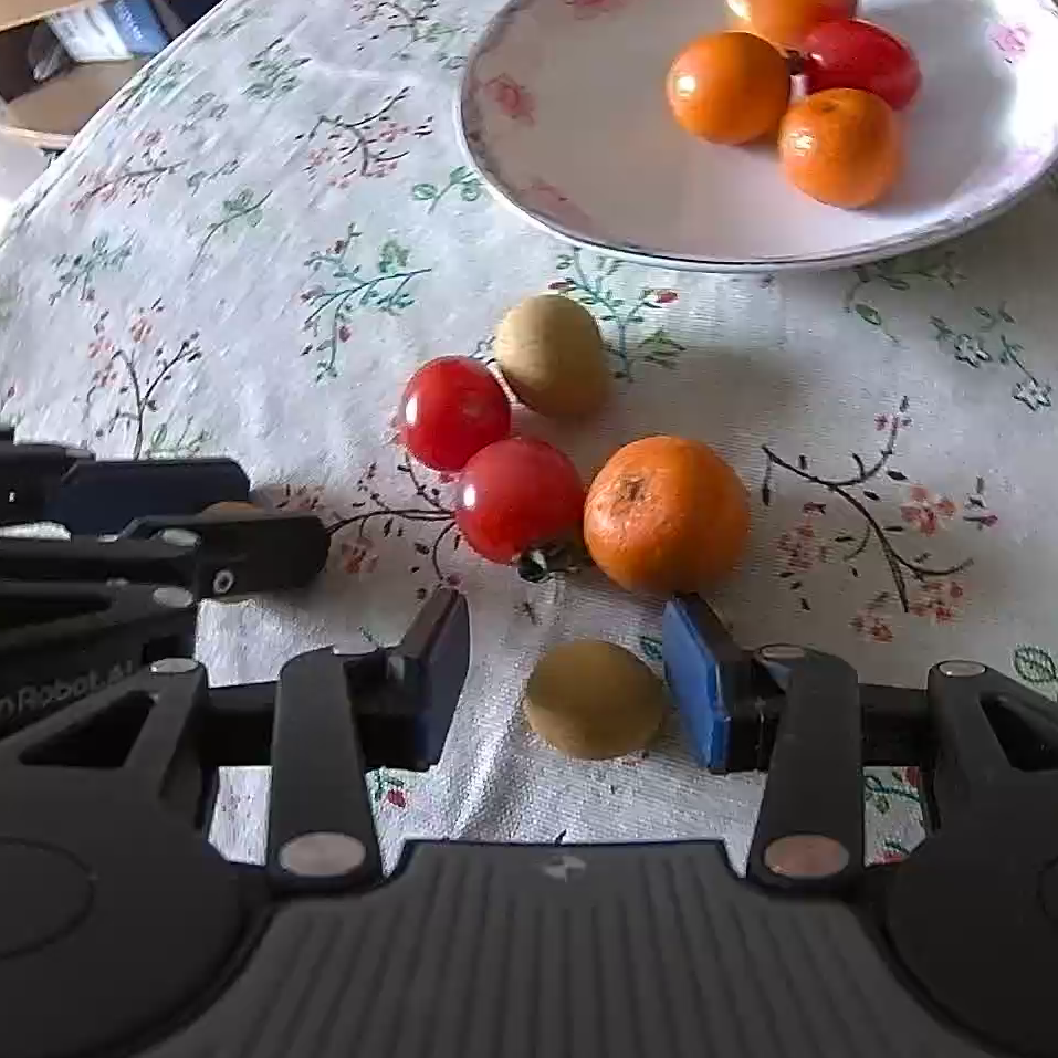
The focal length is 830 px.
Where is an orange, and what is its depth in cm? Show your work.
Location: (663, 523)
Edges: (586, 503), (747, 529)
Size in pixels = sqrt((747 - 586)**2 + (529 - 503)**2) = 163 px
True size ~ 3.2 cm
Depth = focal length * true size / size in pixels = 830 * 3.2 / 163 = 16.3 cm
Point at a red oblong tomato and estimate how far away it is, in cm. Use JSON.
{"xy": [860, 54], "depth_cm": 19.9}
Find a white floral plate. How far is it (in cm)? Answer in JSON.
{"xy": [571, 134], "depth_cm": 23.6}
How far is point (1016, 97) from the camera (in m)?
0.192
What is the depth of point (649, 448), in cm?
16.1
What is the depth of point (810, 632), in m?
0.157
